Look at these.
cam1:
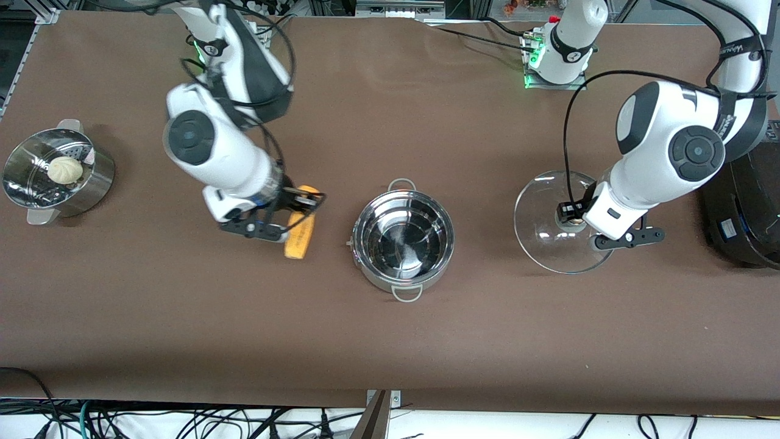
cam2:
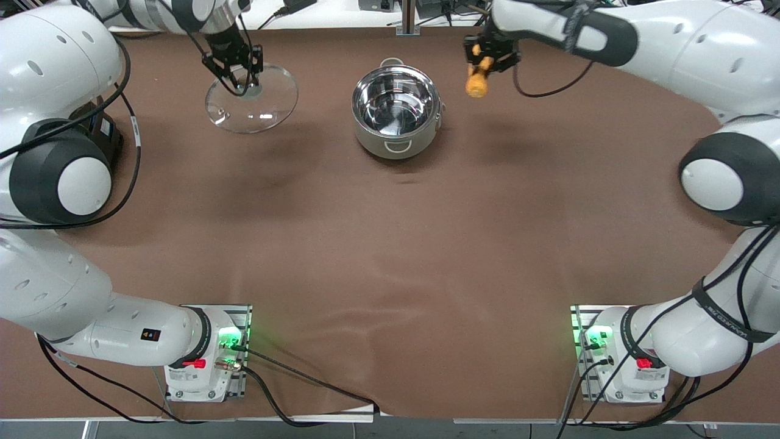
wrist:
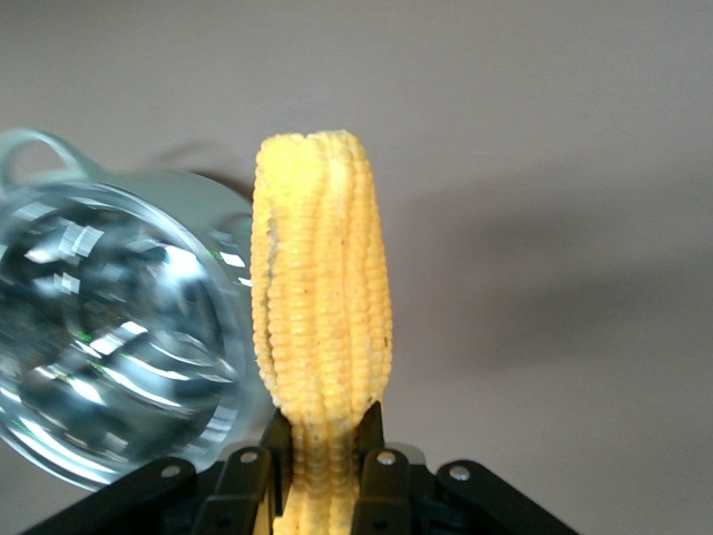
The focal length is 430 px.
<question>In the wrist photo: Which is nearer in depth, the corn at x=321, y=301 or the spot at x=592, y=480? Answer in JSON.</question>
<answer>{"estimate": "corn at x=321, y=301"}</answer>
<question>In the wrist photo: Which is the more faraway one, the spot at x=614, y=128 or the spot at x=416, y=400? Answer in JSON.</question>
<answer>{"estimate": "spot at x=416, y=400"}</answer>
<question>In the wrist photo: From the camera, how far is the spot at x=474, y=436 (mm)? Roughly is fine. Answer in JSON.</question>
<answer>{"estimate_mm": 416}</answer>
